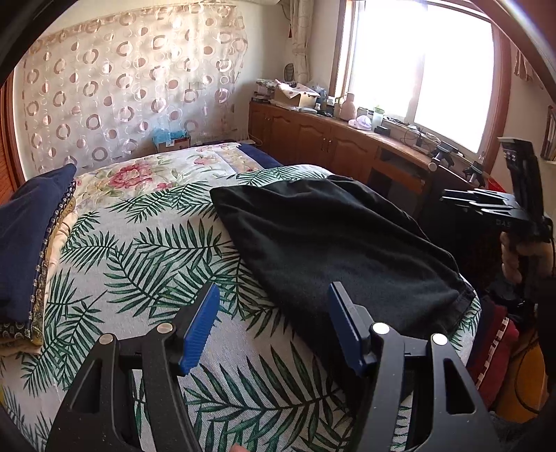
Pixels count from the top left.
Need depth of point [271, 98] from the camera.
66.7in

What depth would a depth sensor at the camera report for point [286, 200]?
10.6in

Compare the depth of point [153, 348] and point [207, 143]. Which is farther?
point [207, 143]

What's the camera depth reading for point [414, 78]?
39.7in

Given 8in, is point [231, 386] nearer the camera than that? (Y/N)
Y

Distance from point [259, 416] to point [271, 98]?
82.6in

How far do you reckon point [286, 200] is from point [207, 143]?
75.5in

